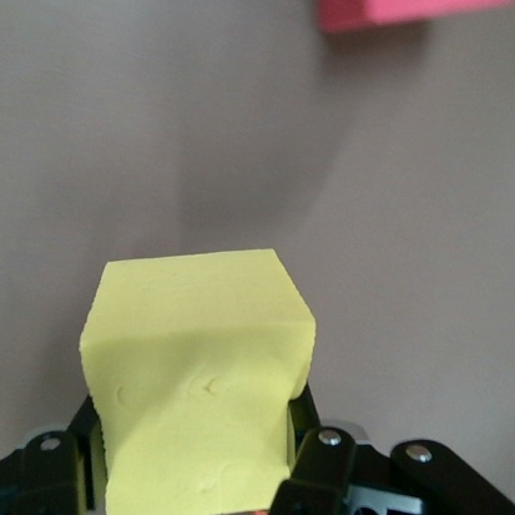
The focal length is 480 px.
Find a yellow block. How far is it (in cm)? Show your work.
Position in the image: (198, 341)
Opposite edges: (92, 393), (305, 376)
Span in the image = √((305 − 92)² + (393 − 376)²) = 214 px
Actual span ≈ 5.7 cm
Distance = focal length × actual span / span in the image = 480 × 5.7 / 214 = 12.8 cm
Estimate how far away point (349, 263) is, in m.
0.285
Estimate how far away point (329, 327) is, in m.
0.295
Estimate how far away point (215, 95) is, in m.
0.244
